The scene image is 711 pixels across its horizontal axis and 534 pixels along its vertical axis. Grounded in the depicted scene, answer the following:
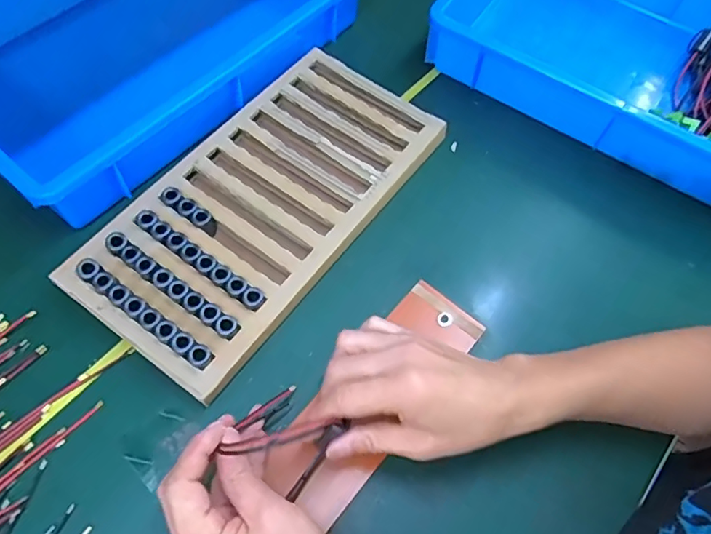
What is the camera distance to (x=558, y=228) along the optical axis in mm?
530

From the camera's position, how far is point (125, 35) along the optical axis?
2.133 feet

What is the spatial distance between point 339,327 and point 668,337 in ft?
0.843

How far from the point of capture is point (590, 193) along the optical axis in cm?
55.0

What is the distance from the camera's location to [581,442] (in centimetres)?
42.4

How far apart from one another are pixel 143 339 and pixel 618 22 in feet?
2.160

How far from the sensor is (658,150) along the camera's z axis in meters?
0.508

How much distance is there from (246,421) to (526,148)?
0.399 m

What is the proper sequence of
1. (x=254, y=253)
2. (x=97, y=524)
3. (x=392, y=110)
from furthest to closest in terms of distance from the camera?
(x=392, y=110) → (x=254, y=253) → (x=97, y=524)

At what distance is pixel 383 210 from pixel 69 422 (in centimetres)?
31.6

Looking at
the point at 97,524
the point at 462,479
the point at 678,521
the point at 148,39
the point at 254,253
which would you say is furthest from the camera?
the point at 148,39

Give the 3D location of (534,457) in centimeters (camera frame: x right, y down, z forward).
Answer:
(14.3, 15.3, 42.6)

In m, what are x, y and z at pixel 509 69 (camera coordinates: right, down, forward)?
(0.154, -0.198, 0.535)

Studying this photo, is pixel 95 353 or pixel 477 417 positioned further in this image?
pixel 95 353

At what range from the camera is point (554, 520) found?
406 mm

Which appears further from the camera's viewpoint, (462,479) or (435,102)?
(435,102)

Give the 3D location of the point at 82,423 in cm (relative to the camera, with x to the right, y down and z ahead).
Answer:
(-21.2, 12.2, 41.4)

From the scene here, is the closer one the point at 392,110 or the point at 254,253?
the point at 254,253

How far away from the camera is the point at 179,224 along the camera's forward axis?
0.468 meters

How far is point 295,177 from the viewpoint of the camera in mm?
513

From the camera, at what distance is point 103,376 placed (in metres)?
0.430

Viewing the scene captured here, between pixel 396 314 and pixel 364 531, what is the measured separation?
0.570 ft

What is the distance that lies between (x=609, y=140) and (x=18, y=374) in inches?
22.69
